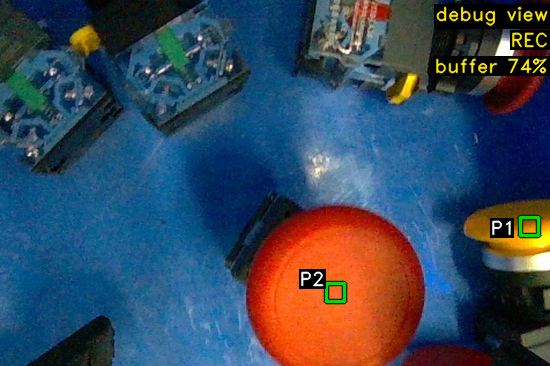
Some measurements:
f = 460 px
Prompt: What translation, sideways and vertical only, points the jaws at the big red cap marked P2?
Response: Adjust 0.6 cm right and 1.4 cm up.

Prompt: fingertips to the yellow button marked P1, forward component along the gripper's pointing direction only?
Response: Something like 5.1 cm.

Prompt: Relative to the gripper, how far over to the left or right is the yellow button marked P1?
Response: Close to 7.7 cm right.

